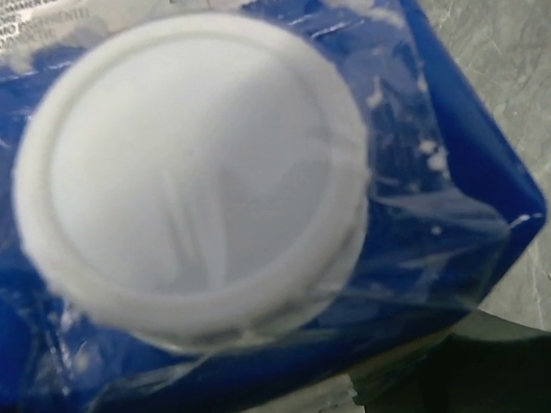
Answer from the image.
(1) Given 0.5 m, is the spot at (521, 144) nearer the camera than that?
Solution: yep
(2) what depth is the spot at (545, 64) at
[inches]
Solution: It's 13.9 in away.
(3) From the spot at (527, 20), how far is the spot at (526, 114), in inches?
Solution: That's roughly 4.0 in.
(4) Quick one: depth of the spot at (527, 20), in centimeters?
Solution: 36.5 cm, roughly.
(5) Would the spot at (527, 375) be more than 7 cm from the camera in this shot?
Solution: nope
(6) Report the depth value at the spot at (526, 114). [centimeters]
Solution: Estimated at 33.6 cm.
